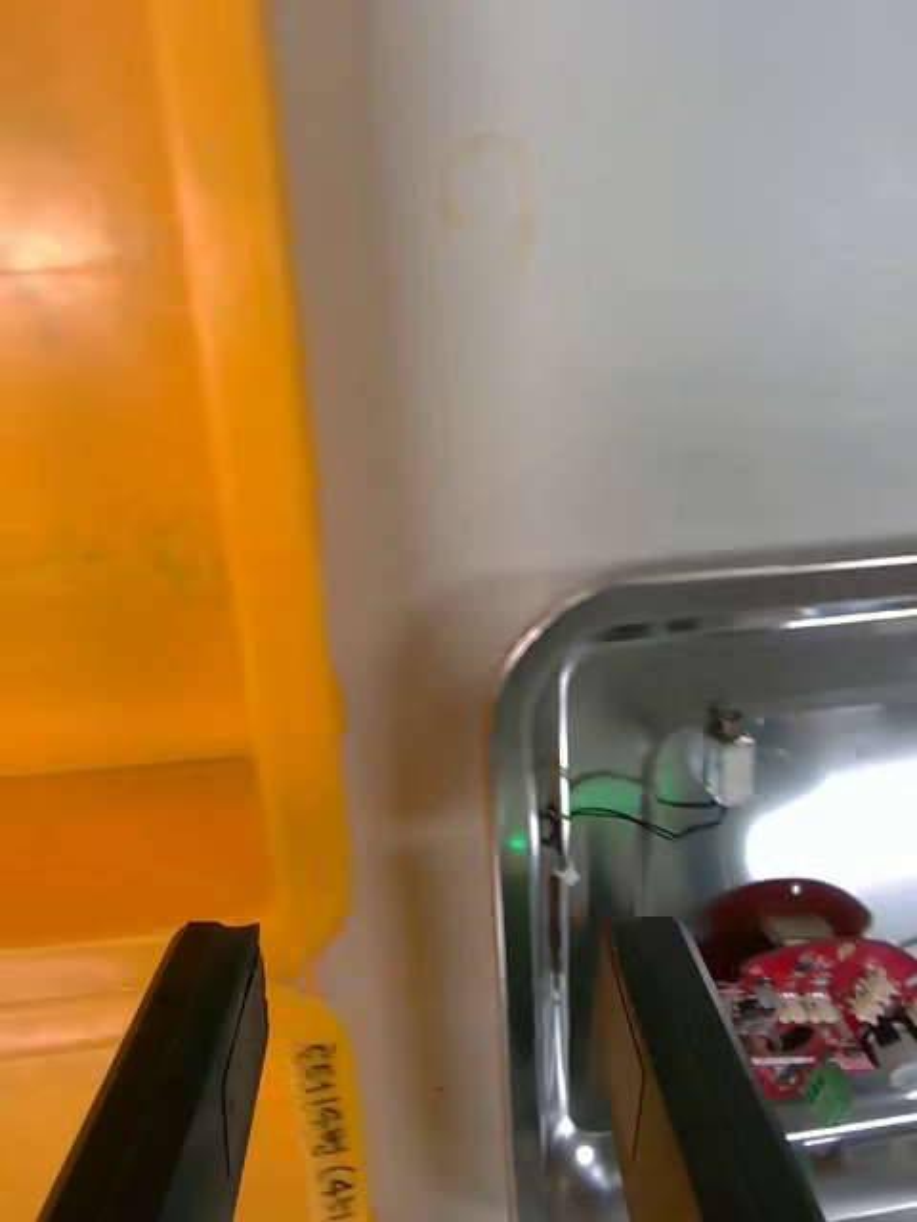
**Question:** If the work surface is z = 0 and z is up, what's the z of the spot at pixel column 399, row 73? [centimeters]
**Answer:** 0.0 centimetres.

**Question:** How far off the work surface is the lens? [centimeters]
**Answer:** 20.1 centimetres.

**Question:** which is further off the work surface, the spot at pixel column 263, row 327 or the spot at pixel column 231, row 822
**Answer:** The spot at pixel column 263, row 327.

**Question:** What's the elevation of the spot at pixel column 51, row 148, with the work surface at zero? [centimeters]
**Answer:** 0.0 centimetres.

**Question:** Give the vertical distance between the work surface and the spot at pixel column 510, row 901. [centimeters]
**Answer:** 3.3 centimetres.

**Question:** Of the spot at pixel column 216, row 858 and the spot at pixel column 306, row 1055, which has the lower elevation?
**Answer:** The spot at pixel column 216, row 858.

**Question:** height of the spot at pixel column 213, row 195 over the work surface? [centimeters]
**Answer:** 6.7 centimetres.

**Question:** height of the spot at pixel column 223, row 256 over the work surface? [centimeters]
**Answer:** 6.7 centimetres.

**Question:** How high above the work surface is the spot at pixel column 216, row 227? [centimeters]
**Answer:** 6.7 centimetres.

